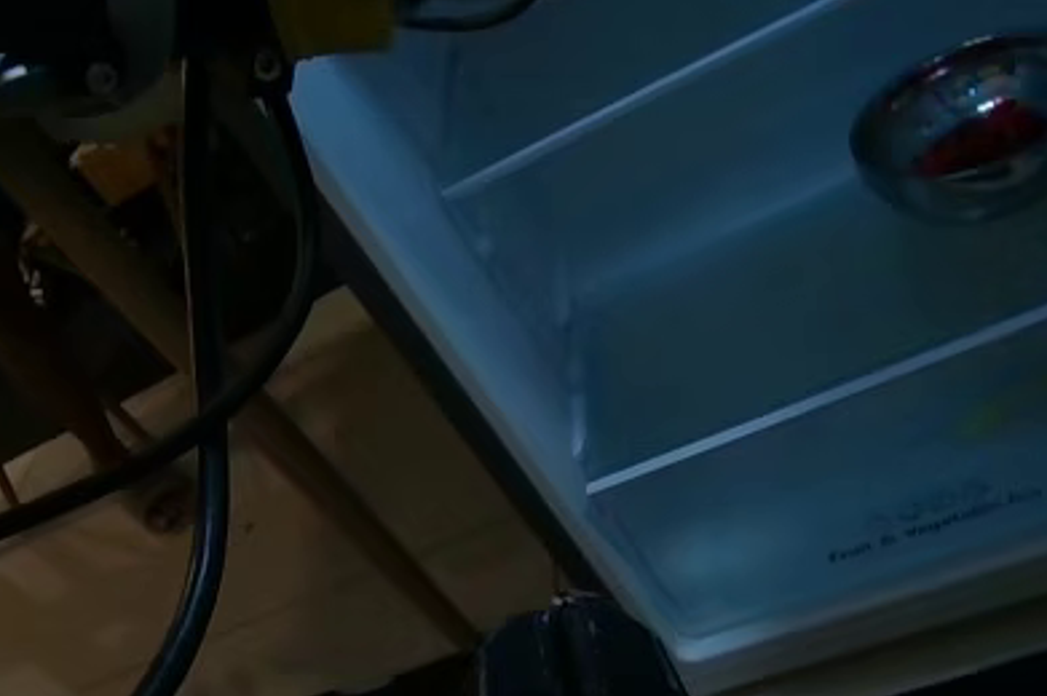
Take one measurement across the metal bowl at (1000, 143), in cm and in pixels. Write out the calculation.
Physical span ≈ 11.7 cm
Edge pixels: (955, 48), (1027, 201)
Span in pixels = sqrt((1027 - 955)^2 + (201 - 48)^2) = 169 px
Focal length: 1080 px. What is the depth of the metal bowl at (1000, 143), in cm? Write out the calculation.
Depth = focal length * physical span / span in pixels = 1080 * 11.7 / 169 = 74.8 cm
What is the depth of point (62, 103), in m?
0.19
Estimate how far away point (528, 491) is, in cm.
75.2
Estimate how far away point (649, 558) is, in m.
0.83
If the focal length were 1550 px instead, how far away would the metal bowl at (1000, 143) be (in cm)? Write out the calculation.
Depth = focal length * physical span / span in pixels = 1550 * 11.7 / 169 = 107.3 cm
